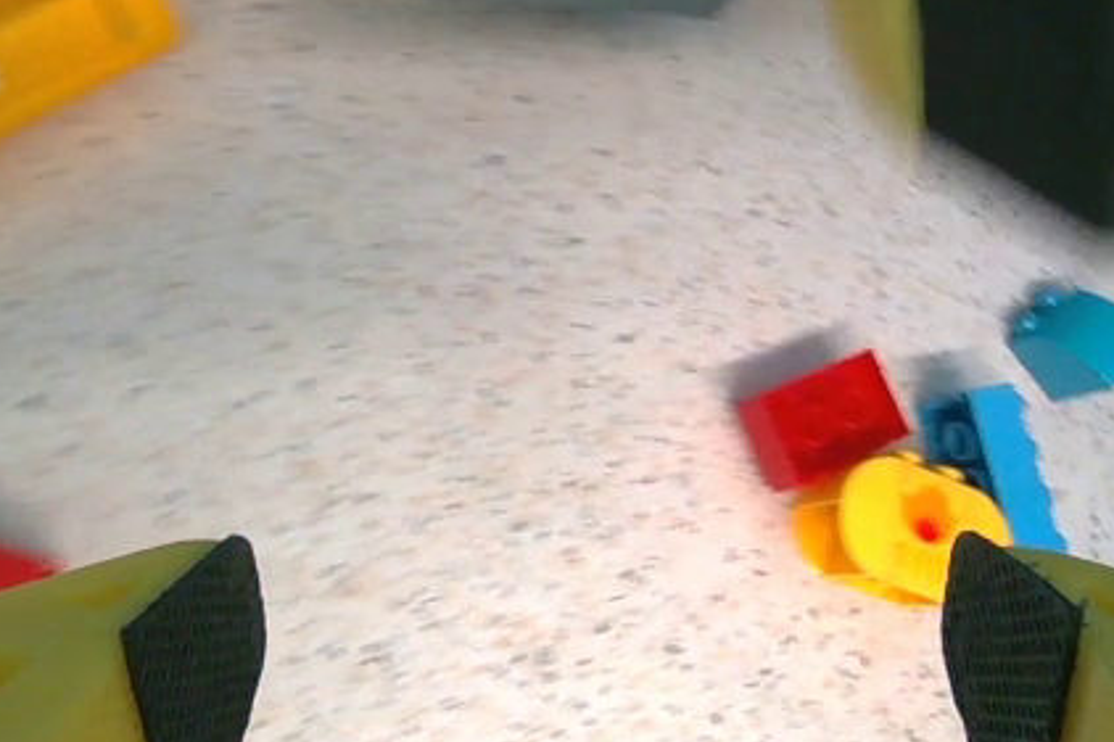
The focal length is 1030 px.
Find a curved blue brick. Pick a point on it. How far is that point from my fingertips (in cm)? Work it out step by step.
Where the fingertips would meet: at (605, 597), depth ≈ 9.3 cm
Curved blue brick: at (1075, 339), depth ≈ 37.2 cm
Forward = object depth − fingertip depth = 37.2 − 9.3 = 27.9 cm
Right of the fingertips ≈ 17.5 cm
Down from the fingertips ≈ 0.9 cm
Straight-line distance = √(forward² + right² + down²) = √(27.9² + 17.5² + 0.9²) = 32.9 cm
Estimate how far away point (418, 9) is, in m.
0.358
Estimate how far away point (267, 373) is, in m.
0.304
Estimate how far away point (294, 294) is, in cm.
31.4
